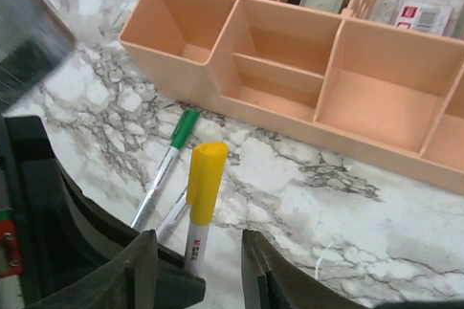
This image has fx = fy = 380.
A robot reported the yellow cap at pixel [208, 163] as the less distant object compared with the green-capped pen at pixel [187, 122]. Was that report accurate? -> yes
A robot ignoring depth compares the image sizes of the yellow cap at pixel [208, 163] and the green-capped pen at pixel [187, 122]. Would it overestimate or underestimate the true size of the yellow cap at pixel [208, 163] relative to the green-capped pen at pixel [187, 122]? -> overestimate
